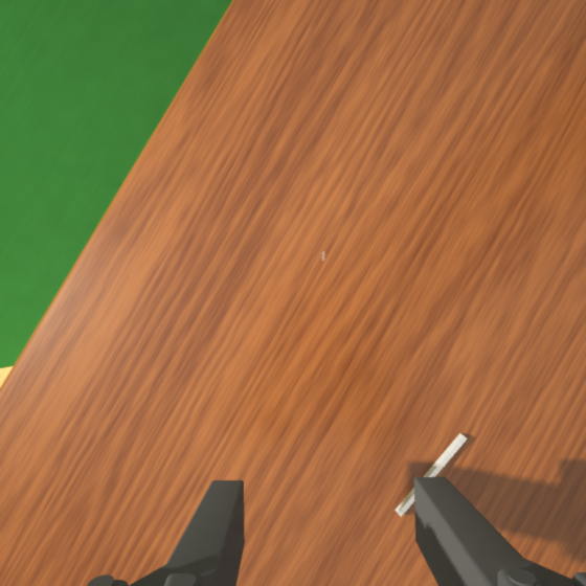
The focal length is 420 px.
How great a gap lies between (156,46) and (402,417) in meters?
0.74

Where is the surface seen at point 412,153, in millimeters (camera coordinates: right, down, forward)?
(51, -59, 176)

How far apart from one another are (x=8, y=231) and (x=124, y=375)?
56.8 cm

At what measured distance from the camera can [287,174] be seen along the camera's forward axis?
178mm

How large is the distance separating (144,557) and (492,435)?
15.2cm

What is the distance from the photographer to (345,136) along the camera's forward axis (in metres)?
0.18

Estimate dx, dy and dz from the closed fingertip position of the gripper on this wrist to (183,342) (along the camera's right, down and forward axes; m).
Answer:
(-0.057, -0.045, 0.050)

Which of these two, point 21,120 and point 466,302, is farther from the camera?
point 21,120

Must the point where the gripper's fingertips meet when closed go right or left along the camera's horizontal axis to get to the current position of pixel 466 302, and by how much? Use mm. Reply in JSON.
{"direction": "right", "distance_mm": 61}

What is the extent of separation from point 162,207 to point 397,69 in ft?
0.38

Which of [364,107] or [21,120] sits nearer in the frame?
[364,107]

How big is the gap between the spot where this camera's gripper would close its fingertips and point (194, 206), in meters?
0.13

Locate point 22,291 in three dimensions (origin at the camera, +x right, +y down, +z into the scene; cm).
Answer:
(-46.2, -0.3, 70.9)

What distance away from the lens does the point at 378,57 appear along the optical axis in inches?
7.04

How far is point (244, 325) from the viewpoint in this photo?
175mm

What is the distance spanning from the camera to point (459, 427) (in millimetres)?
171

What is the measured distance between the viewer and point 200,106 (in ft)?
0.59

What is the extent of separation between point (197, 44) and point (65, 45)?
327 millimetres

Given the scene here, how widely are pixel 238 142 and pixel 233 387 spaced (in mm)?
104

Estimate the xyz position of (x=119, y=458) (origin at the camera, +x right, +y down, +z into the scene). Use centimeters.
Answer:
(-7.3, 7.0, 17.4)

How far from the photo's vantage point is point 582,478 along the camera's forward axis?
169 millimetres

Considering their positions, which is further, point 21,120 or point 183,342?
point 21,120

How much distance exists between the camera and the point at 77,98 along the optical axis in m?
0.59

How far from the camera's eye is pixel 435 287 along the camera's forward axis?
0.17 m
